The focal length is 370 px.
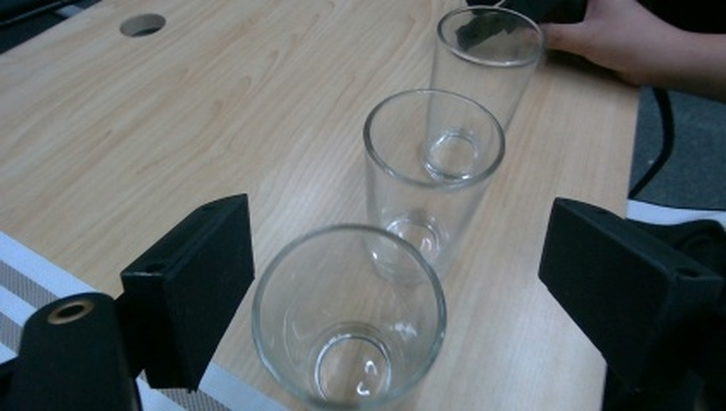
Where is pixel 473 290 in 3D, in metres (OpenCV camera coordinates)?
(0.072, 0.055, 0.242)

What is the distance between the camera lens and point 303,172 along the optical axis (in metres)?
0.298

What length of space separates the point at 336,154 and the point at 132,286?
0.824ft

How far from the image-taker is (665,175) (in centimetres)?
108.8

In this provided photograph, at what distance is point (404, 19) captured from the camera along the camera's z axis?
432 millimetres

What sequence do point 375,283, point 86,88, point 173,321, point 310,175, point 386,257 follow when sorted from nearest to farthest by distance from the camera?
point 173,321
point 386,257
point 375,283
point 310,175
point 86,88

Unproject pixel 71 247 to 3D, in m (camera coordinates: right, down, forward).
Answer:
(-0.205, 0.029, 0.258)

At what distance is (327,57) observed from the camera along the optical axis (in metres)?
0.388

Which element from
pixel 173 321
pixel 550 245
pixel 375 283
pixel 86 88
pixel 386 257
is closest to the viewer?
pixel 173 321

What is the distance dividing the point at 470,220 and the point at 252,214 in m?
0.161

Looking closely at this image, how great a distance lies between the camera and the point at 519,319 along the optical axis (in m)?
0.231

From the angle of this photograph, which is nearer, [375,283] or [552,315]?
[375,283]

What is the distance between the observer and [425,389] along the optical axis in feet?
0.682

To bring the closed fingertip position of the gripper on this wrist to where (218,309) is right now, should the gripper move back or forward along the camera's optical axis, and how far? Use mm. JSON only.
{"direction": "back", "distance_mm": 30}

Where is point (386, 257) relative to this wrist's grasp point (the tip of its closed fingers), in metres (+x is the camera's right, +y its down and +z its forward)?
(-0.001, 0.013, 0.033)

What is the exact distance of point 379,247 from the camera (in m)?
0.142

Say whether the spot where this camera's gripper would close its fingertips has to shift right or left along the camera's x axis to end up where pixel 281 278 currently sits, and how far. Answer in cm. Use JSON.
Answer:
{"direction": "left", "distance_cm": 3.9}

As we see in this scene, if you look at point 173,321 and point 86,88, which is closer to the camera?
point 173,321

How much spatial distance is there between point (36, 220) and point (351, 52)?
0.312 metres

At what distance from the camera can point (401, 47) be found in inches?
15.78

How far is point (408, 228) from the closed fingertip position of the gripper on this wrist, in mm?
65

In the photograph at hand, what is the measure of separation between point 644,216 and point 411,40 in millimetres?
282

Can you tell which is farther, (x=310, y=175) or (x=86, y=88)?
(x=86, y=88)

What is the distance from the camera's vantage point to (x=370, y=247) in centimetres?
14.4

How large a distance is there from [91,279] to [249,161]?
0.135m

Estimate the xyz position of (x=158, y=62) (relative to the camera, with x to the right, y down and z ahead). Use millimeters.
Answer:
(-212, -149, 382)

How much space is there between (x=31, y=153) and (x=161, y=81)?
4.91 inches
